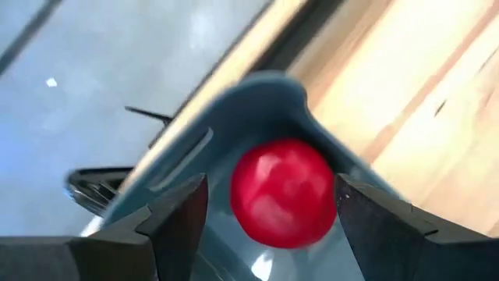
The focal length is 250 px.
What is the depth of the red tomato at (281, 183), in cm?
14.0
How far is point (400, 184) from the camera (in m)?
0.181
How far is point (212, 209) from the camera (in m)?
0.189
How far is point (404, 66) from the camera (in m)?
0.187
